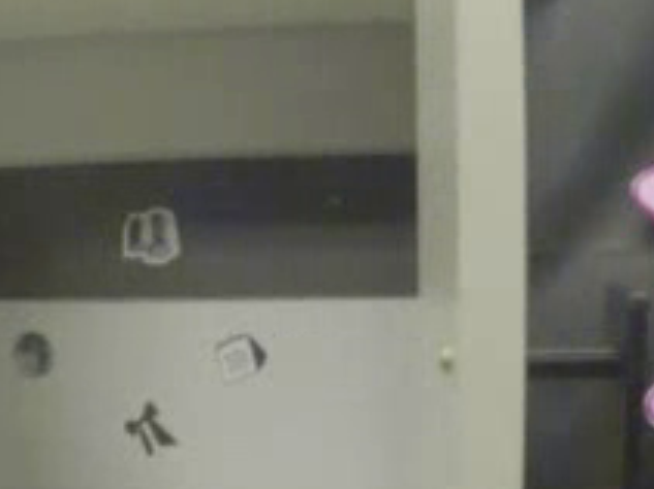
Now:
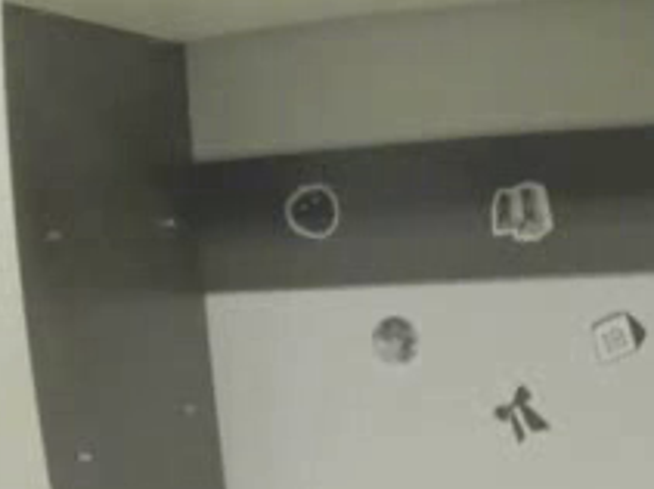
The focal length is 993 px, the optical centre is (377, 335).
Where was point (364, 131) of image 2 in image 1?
[9, 152]
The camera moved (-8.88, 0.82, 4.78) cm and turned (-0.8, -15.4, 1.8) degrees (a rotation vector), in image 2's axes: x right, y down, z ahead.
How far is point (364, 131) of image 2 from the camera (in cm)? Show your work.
Match in image 1: (9, 152)
Lens distortion: too large to triangulate
Estimated depth: about 82.0 cm
